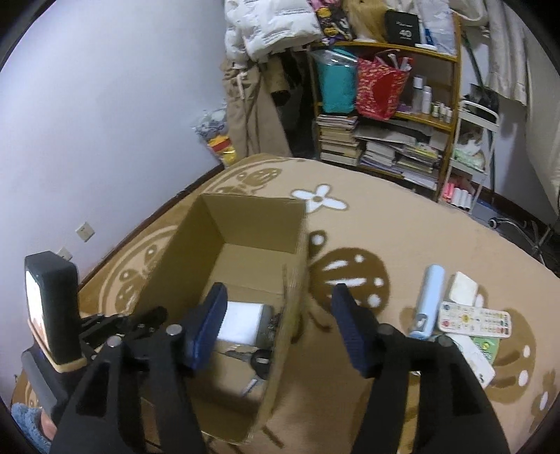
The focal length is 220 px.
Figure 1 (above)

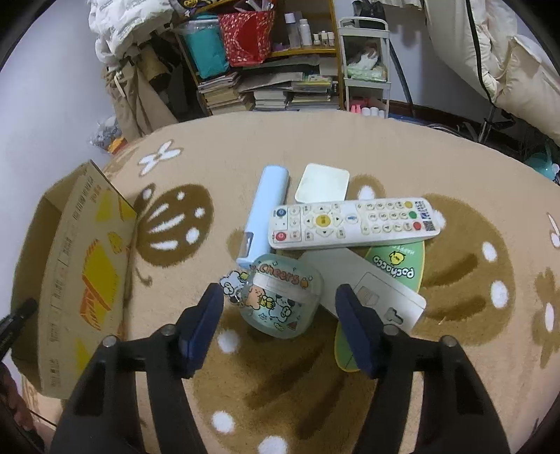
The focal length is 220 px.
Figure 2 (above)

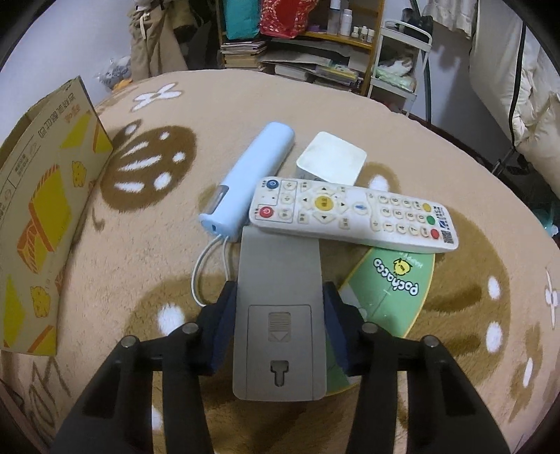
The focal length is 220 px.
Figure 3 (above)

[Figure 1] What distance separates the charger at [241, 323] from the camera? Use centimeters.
I'd say 22.2 centimetres.
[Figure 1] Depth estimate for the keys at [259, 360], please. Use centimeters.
Approximately 21.0 centimetres.
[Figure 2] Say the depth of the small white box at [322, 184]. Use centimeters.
It's roughly 19.7 centimetres from the lens.
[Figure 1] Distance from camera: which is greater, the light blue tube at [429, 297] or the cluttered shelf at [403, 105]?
The cluttered shelf is further away.
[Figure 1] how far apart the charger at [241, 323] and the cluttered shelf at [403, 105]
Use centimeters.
Somewhere around 101.9 centimetres.
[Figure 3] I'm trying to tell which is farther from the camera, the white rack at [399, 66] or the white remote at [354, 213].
The white rack is further.
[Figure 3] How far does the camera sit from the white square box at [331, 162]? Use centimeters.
15.1 centimetres, roughly.
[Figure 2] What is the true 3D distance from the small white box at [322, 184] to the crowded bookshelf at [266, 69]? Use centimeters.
About 92.2 centimetres, straight-line.
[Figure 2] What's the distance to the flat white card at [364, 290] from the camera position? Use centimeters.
14.1 centimetres, roughly.
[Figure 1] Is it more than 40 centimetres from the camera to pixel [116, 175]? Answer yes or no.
yes
